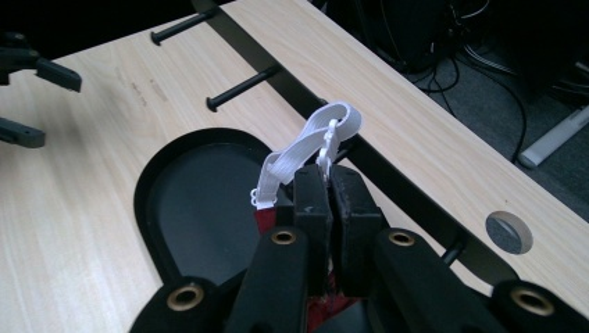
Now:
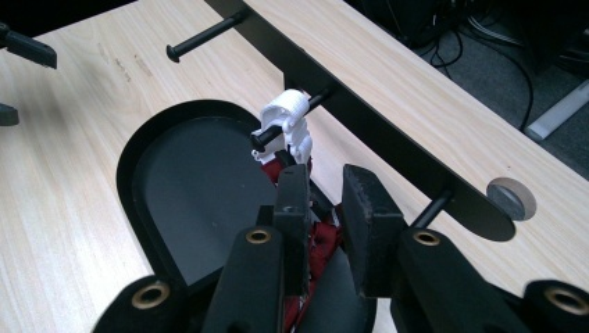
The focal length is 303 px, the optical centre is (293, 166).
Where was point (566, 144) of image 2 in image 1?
[558, 172]
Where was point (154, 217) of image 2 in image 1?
[168, 240]
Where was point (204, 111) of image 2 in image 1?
[218, 138]
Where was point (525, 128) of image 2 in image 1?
[519, 154]
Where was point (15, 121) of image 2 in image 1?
[41, 143]
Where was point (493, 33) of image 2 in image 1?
[488, 62]
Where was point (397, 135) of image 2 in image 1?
[415, 191]
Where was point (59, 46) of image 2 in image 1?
[78, 69]
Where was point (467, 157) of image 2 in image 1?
[467, 190]
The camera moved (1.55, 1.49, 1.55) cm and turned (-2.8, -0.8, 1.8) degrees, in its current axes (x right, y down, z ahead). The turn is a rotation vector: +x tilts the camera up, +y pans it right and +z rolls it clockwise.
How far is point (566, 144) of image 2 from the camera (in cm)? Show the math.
Same point in image 1: (558, 172)
Lens distortion: small
With the camera's turn undone = (558, 172) rotated by (2.8, 0.8, -1.8) degrees = (566, 149)
Parallax in y = 149 - 144 = 5 px, too small to triangulate
Depth ≈ 114.6 cm
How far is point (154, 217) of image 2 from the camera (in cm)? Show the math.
Same point in image 1: (168, 240)
Lens distortion: small
With the camera's turn undone = (168, 240) rotated by (2.8, 0.8, -1.8) degrees = (176, 228)
Parallax in x = 176 - 154 = 22 px
Pixels from centre = 176 - 293 = -117 px
Depth = (focal length * move right - pixels from centre * move ahead) / parallax = (303 * 1.55 - (-117) * 1.55) / 22 = (469.65 - (-181.35)) / 22 = 651 / 22 = 29.6 cm
